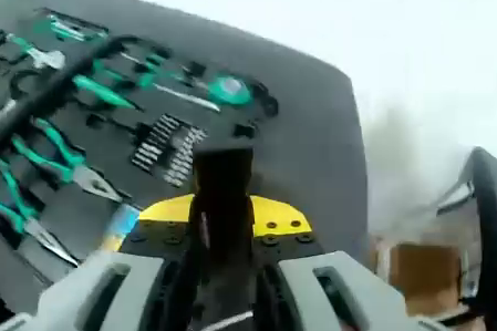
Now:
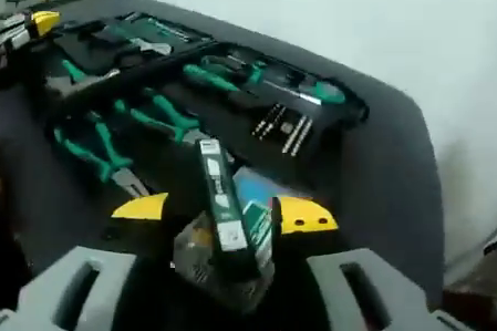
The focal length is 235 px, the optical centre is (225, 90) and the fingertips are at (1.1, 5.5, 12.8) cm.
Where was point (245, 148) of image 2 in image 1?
[127, 181]
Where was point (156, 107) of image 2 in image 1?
[49, 143]
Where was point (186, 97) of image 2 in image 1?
[75, 124]
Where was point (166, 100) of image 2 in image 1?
[56, 132]
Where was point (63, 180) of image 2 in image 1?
out of view
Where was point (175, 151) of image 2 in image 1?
[67, 193]
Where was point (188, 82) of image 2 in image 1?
[81, 99]
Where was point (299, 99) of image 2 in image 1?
[193, 104]
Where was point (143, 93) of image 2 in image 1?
[36, 126]
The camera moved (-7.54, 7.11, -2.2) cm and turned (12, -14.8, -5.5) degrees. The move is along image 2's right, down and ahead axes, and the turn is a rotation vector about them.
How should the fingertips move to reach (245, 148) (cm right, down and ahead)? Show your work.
In image 1: (127, 181)
Lens distortion: too large to triangulate
Estimated depth ≈ 22.7 cm
Right of the camera = (x − centre x) × depth ÷ focal length = (245 − 225) × 22.7 ÷ 235 = 1.9 cm
Down from the camera = (y − centre y) × depth ÷ focal length = (148 − 90) × 22.7 ÷ 235 = 5.6 cm
From the fingertips = (right, down, depth) − fingertips = (1.9, 5.6, 22.7) − (1.1, 5.5, 12.8) = (0.8, 0.1, 9.9) cm
Between the fingers? no
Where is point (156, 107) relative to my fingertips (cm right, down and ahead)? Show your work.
In image 1: (49, 143)
Lens distortion: too large to triangulate
Estimated depth ≈ 26.2 cm
Right of the camera ≈ -7.9 cm
Down from the camera ≈ 2.0 cm
From the fingertips = (right, down, depth) − fingertips = (-7.9, 2.0, 26.2) − (1.1, 5.5, 12.8) = (-9.0, -3.5, 13.4) cm
Between the fingers? no
